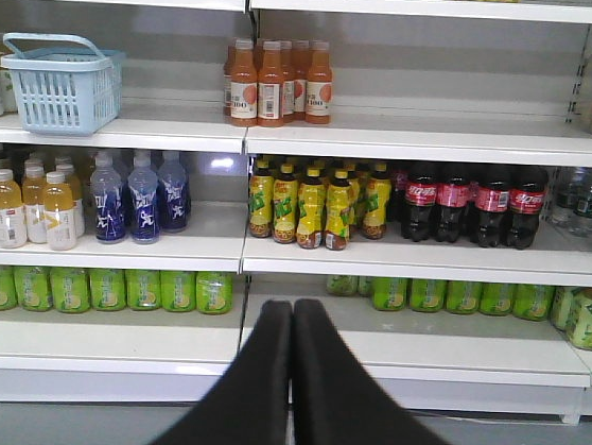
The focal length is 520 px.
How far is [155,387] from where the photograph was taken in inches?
53.85

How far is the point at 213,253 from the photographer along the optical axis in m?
1.302

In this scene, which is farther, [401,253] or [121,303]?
[121,303]

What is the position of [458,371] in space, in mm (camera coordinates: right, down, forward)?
(404, 370, 1332)

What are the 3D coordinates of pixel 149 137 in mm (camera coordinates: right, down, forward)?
(-323, -186, 1147)

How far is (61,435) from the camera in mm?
1270

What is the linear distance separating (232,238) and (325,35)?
60.1 cm

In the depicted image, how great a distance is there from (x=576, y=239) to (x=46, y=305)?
148.6cm

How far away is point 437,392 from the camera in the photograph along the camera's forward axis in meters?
1.370

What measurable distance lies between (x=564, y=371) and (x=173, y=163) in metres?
1.122

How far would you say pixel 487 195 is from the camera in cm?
134.5

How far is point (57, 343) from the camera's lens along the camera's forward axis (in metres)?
1.350

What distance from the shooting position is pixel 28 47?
4.526ft

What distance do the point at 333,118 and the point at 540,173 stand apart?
0.547 m

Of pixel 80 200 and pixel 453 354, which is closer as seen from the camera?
pixel 80 200

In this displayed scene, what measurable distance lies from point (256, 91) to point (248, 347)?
1.194 metres

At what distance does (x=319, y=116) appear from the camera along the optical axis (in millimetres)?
1326

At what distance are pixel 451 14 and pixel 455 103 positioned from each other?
45.1 centimetres

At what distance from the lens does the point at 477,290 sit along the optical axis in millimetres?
1518

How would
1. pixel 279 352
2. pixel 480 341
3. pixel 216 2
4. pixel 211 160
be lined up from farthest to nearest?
pixel 211 160 > pixel 480 341 > pixel 216 2 > pixel 279 352

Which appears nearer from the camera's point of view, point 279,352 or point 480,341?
point 279,352

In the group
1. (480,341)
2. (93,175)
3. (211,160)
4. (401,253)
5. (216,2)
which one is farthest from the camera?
(211,160)

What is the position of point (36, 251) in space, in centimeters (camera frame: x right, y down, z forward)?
(-61.9, 6.8, 125.8)
